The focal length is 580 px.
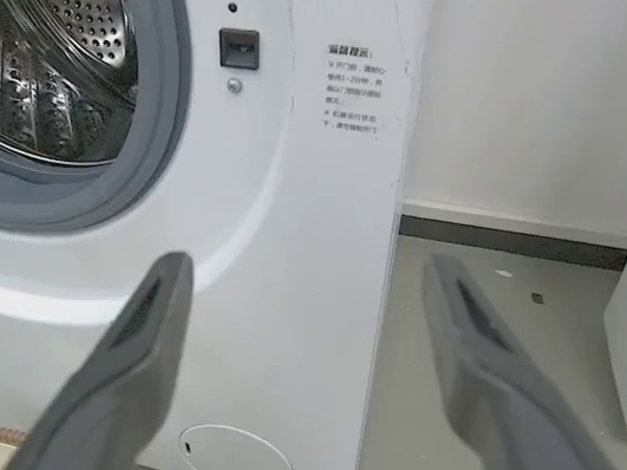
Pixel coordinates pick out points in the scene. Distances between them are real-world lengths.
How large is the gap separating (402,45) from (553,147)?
0.641 meters

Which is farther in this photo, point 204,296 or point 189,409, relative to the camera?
point 189,409

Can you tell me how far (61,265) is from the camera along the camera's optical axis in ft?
1.555

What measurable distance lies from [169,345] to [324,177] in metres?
0.259

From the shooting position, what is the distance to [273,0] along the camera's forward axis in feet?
1.008

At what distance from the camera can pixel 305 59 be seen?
303 millimetres

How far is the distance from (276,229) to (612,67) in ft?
2.012

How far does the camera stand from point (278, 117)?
346 millimetres

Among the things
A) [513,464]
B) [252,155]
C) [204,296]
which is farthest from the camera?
[204,296]

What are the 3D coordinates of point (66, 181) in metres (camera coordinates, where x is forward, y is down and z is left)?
(0.503, -0.047, 0.217)

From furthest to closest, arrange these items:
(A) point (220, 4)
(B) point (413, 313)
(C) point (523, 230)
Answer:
(C) point (523, 230) > (B) point (413, 313) > (A) point (220, 4)

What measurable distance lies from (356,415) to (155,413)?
0.408 metres

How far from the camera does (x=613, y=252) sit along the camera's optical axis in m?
0.912

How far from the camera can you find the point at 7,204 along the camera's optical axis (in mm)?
449

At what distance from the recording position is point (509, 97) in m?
0.824

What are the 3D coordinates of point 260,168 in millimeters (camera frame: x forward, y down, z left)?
(370, -43, 34)

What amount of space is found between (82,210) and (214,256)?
0.348ft

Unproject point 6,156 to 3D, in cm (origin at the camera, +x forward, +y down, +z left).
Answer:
(52.4, -7.3, 28.3)

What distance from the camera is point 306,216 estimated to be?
36.2cm

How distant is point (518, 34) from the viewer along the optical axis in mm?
774

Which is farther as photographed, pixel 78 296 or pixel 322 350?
pixel 78 296

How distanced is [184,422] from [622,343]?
0.543m

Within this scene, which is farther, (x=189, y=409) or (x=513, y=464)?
(x=189, y=409)
